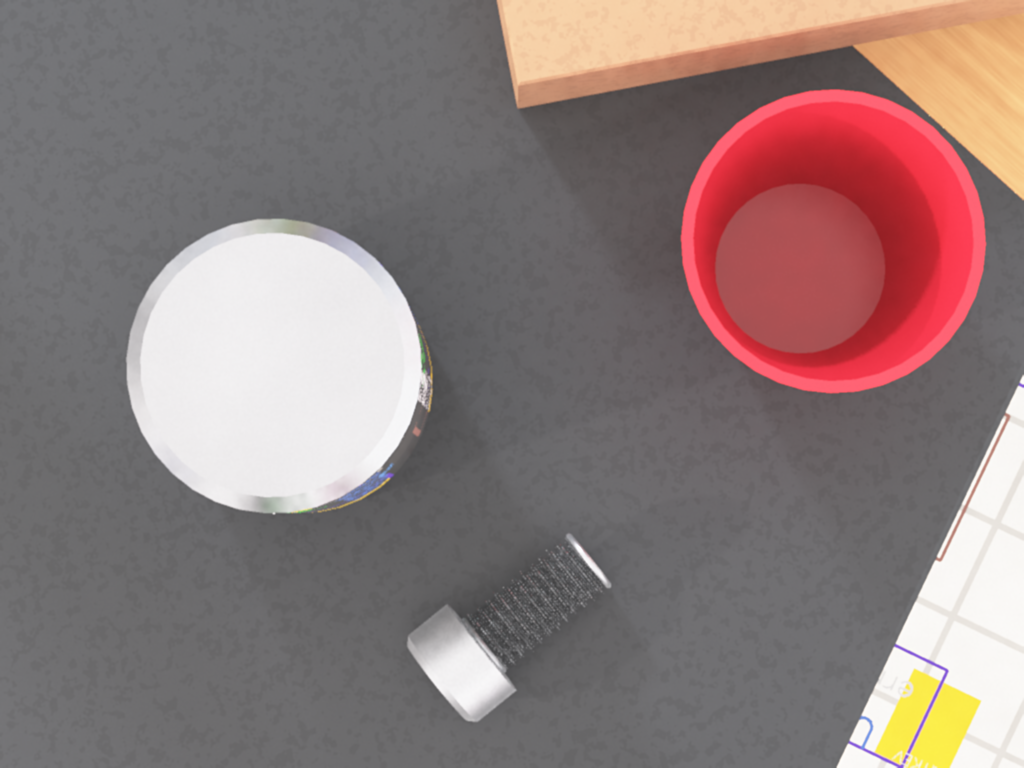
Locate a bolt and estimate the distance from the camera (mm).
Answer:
(493, 638), 809 mm

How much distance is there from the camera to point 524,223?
2.746 feet

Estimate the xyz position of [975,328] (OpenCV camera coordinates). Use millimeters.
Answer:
(133, -16, 836)

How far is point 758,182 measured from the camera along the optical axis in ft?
2.68

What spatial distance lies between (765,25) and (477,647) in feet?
0.62

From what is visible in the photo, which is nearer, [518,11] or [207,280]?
[207,280]

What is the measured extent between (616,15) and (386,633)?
188 millimetres

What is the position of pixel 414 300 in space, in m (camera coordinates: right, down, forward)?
(-0.028, -0.024, 0.836)

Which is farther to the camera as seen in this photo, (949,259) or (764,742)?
(764,742)

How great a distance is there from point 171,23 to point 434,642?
0.20m

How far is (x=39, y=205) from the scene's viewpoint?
83.7 centimetres

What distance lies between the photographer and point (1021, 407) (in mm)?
1661

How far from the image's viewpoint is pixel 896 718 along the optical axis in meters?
1.65

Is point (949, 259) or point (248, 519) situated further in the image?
point (248, 519)

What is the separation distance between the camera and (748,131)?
2.460 ft

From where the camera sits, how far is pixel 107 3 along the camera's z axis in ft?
2.75

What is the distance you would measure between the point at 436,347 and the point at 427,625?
0.08 metres

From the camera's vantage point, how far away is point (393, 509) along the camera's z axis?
833 mm
